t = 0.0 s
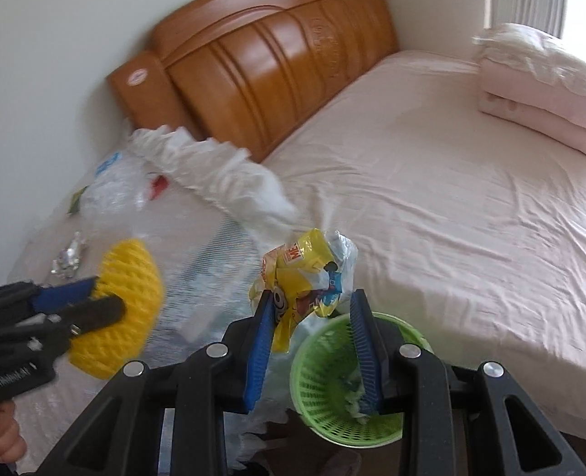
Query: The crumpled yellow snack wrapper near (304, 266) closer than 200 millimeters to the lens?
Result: Yes.
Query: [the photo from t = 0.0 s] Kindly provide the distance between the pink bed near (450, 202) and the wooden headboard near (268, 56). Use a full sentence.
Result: Taking depth into account, the pink bed near (450, 202) and the wooden headboard near (268, 56) are 711 millimeters apart.
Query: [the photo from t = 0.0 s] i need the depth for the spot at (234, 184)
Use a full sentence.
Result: The camera's distance to the spot at (234, 184) comes out to 378 millimeters.
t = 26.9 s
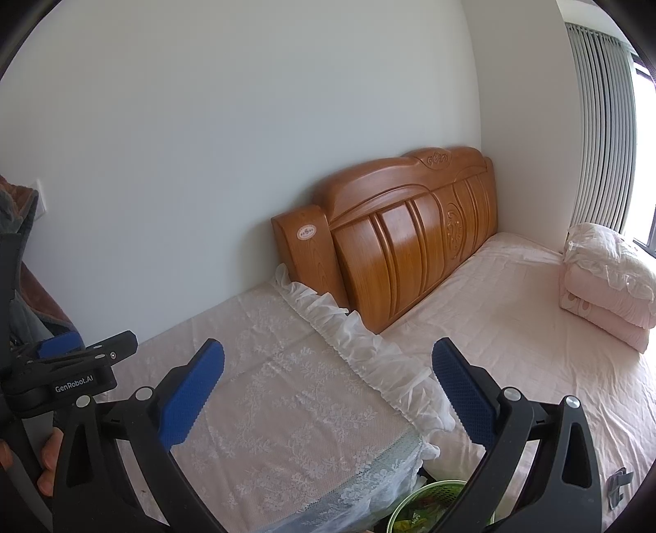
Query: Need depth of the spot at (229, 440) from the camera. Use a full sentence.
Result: The distance between the lens and the spot at (229, 440) is 340 millimeters.
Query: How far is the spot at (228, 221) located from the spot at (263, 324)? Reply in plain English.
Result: Straight-line distance, the spot at (228, 221) to the spot at (263, 324): 290 millimeters.
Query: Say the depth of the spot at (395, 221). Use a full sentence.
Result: Seen from the camera, the spot at (395, 221) lies at a depth of 836 millimeters.
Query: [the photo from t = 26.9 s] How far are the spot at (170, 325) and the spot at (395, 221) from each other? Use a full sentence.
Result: The estimated distance from the spot at (395, 221) to the spot at (170, 325) is 794 millimeters.
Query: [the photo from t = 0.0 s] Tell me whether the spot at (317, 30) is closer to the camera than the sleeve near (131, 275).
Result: No.
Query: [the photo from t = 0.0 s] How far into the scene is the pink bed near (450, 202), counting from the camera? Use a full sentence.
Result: The range from the camera to the pink bed near (450, 202) is 651 millimeters.
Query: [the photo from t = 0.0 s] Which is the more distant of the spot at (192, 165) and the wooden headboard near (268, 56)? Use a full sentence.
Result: Between the spot at (192, 165) and the wooden headboard near (268, 56), the object deeper in the scene is the wooden headboard near (268, 56).
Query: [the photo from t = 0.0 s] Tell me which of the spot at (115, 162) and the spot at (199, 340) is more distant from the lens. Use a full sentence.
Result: Checking the spot at (115, 162) against the spot at (199, 340), the farther from the camera turns out to be the spot at (115, 162).
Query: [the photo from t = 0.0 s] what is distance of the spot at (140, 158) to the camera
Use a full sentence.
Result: The distance from the camera to the spot at (140, 158) is 534 millimeters.
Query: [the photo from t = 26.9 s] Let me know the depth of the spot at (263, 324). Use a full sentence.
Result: The camera sees the spot at (263, 324) at a depth of 593 millimeters.
